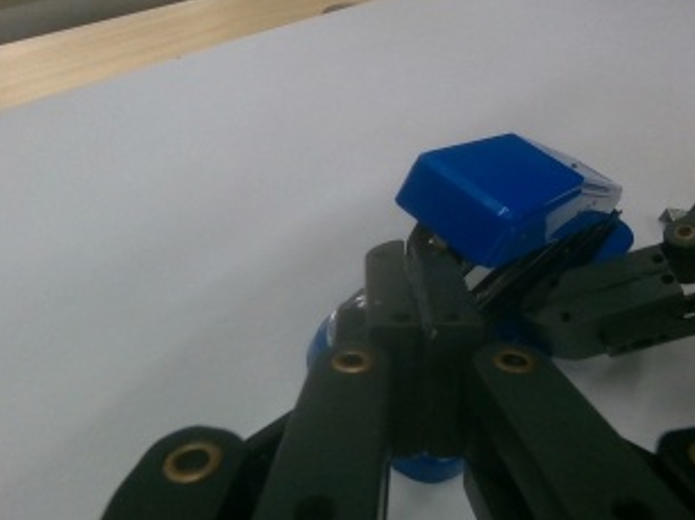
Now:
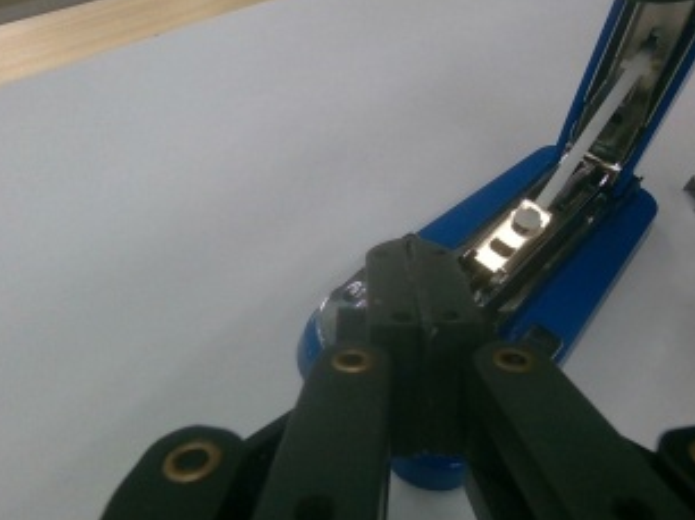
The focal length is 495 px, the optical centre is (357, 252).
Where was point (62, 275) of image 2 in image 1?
[93, 279]
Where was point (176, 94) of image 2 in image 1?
[195, 113]
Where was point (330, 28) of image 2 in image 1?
[339, 55]
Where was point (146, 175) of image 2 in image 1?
[168, 190]
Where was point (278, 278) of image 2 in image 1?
[288, 289]
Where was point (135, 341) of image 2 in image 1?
[159, 342]
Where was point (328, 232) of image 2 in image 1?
[334, 249]
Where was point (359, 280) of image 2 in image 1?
[364, 294]
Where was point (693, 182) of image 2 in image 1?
[666, 214]
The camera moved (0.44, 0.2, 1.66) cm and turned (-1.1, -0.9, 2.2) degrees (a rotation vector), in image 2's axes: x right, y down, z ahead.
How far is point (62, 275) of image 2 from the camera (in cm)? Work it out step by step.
Match in image 1: (93, 279)
Lens distortion: small
Corrected for the turn = (93, 279) rotated by (1.1, 0.9, -2.2) degrees = (104, 279)
Shift in x = 104 - 62 = 42 px
Pixels from centre = 104 - 357 = -253 px
Depth = (focal length * move right - pixels from centre * move ahead) / shift = (495 * 0.44 - (-253) * 1.66) / 42 = (217.8 - (-419.98)) / 42 = 637.78 / 42 = 15.2 cm
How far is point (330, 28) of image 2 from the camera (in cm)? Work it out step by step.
Match in image 1: (339, 55)
Lens distortion: small
Corrected for the turn = (339, 55) rotated by (1.1, 0.9, -2.2) degrees = (339, 45)
Shift in y = 45 - 28 = 17 px
Pixels from centre = 45 - 252 = -207 px
Depth = (focal length * move down - pixels from centre * move ahead) / shift = (495 * 0.2 - (-207) * 1.66) / 17 = (99 - (-343.62)) / 17 = 442.62 / 17 = 26.0 cm
